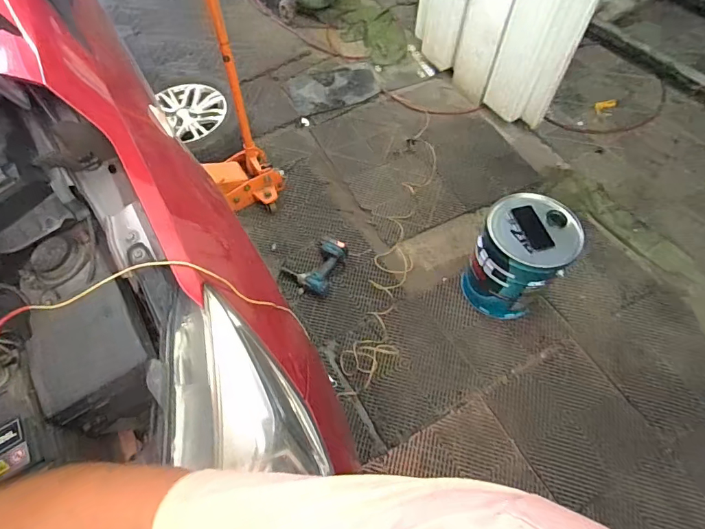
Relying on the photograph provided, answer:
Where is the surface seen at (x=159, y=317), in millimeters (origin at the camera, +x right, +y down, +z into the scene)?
(-244, 67, 529)

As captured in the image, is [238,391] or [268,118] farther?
[268,118]

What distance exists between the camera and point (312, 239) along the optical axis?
1824 millimetres

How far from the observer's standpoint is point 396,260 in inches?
70.14

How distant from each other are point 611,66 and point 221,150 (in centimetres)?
210.4

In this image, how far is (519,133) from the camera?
7.151 ft

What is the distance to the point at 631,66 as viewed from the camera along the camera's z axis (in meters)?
2.345

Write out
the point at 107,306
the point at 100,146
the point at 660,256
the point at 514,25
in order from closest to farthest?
the point at 107,306 < the point at 100,146 < the point at 660,256 < the point at 514,25

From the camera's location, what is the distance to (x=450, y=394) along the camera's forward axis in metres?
1.504

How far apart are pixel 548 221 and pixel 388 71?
1467mm

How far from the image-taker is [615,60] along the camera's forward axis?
241.8cm

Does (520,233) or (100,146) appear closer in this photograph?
(100,146)

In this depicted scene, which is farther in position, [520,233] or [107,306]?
[520,233]

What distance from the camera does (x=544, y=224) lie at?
1440 mm

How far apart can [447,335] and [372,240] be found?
498mm

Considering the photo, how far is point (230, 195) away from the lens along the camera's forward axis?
179.3cm

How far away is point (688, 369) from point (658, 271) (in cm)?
40.0

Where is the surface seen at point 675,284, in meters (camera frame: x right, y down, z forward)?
(1.181, 0.076, 1.695)

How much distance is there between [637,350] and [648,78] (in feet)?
4.909

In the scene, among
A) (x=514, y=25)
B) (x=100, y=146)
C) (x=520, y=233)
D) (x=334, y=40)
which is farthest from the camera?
(x=334, y=40)

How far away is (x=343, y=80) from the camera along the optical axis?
239.0cm

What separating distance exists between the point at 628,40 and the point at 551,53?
85.8 centimetres

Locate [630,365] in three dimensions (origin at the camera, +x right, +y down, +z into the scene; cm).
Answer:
(93.2, 34.1, 154.1)
